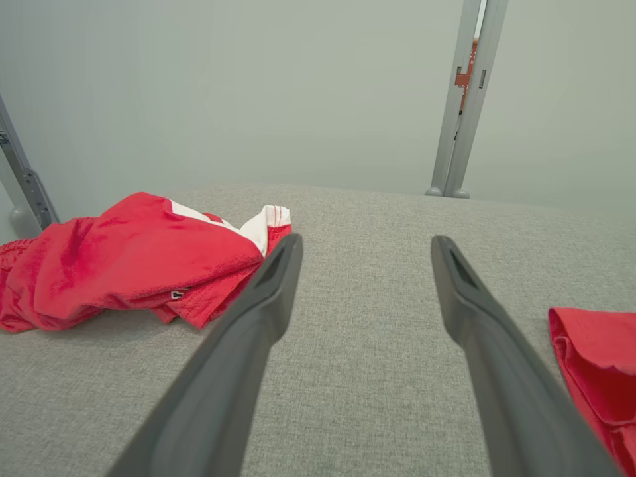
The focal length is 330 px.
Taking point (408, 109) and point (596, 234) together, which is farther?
point (408, 109)

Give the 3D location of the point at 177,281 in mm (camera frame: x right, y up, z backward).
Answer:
(-96, -29, -234)

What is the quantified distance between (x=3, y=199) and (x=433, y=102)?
2.734 ft

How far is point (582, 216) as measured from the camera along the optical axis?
374mm

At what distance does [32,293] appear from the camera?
0.248 metres

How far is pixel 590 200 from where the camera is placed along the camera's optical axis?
690 mm

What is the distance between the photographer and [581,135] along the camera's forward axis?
617 mm

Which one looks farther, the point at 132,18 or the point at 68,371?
the point at 132,18

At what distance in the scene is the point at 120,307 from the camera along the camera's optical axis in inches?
8.80

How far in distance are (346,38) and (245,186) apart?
0.369 m

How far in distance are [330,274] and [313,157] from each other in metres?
0.504

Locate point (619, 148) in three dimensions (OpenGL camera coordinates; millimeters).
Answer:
(659, 198, -616)

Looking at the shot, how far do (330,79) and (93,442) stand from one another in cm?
64.5

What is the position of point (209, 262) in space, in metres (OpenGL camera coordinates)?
(-0.079, -0.017, -0.249)

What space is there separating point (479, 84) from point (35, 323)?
733 millimetres

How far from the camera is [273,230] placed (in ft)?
1.034

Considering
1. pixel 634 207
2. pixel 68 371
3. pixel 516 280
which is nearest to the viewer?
pixel 68 371

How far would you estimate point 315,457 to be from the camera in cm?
17.1

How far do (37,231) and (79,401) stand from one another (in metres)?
0.635

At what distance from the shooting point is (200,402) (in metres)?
0.061

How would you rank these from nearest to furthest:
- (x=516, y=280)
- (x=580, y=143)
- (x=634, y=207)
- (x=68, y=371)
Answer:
1. (x=68, y=371)
2. (x=516, y=280)
3. (x=580, y=143)
4. (x=634, y=207)

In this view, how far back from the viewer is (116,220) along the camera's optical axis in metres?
0.306
